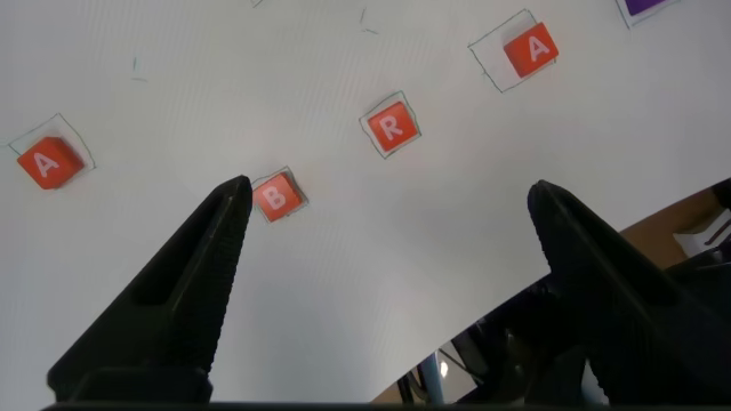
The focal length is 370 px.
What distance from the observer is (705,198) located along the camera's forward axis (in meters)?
1.072

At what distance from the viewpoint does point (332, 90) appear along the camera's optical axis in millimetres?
296

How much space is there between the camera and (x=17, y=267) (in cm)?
30.6

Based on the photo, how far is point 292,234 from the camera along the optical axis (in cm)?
31.1

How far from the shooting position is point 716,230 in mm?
1029

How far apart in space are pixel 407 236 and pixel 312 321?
11.1 centimetres

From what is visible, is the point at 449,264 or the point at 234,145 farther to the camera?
the point at 449,264

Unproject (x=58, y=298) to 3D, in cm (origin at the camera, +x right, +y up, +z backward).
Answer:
(-25.5, -8.0, -31.1)

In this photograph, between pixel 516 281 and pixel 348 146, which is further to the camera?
pixel 516 281

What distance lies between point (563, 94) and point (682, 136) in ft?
0.369

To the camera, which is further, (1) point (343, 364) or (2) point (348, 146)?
(1) point (343, 364)

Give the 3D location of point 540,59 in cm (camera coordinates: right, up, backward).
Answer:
(14.2, 11.3, -28.6)

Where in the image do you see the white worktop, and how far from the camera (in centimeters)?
[342,263], 31.6 centimeters

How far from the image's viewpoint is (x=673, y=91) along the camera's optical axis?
308mm

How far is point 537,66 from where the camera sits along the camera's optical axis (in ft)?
0.940

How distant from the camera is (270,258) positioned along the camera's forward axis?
313 mm

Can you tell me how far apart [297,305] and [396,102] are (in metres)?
0.191

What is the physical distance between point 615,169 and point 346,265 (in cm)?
24.5
